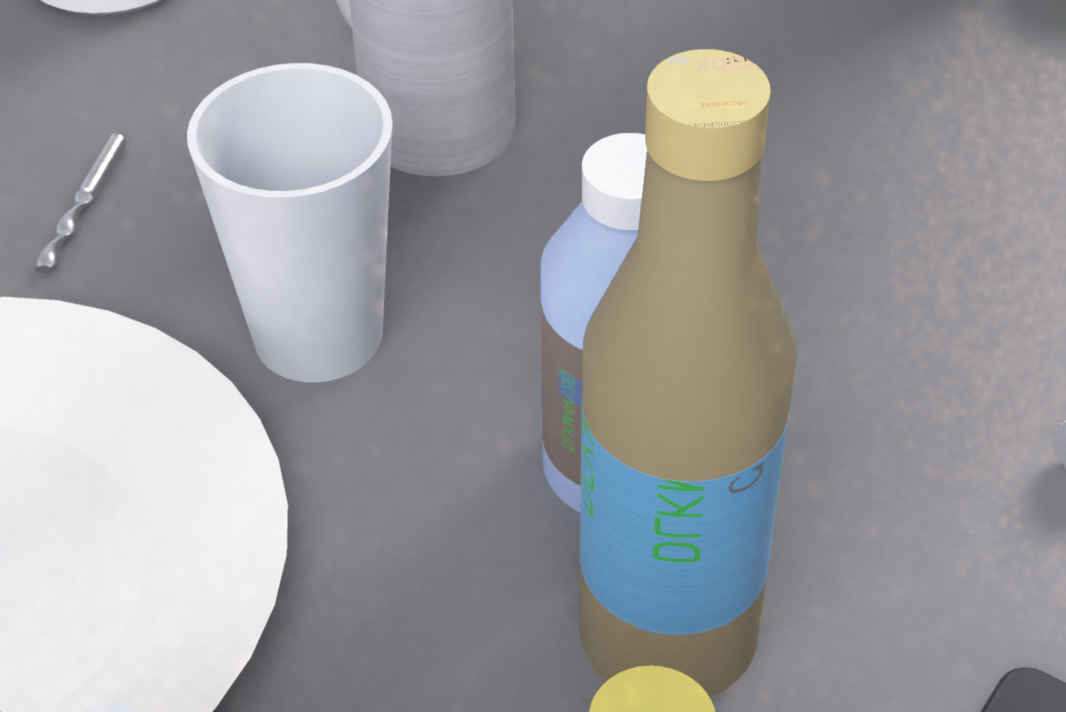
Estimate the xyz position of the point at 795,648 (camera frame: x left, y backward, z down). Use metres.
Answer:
(-0.087, -0.625, 0.097)

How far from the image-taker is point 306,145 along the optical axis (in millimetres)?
691

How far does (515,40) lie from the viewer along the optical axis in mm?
845

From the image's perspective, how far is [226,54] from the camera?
2.757 ft

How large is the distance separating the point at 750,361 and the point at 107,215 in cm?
35.8

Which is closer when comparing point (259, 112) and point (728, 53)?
point (728, 53)

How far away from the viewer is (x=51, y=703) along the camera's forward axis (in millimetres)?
609

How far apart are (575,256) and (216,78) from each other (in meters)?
0.298

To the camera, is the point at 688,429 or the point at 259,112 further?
the point at 259,112

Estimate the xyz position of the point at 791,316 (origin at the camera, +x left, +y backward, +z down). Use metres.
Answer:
(-0.100, -0.727, -0.015)

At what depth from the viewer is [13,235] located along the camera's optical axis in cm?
76.3

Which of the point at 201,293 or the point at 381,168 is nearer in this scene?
the point at 381,168

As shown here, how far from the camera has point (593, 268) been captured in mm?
586

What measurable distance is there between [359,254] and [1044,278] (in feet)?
0.897

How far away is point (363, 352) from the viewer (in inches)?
27.80

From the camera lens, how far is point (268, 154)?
689 millimetres

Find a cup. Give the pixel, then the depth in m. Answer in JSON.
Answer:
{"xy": [303, 236], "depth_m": 0.640}
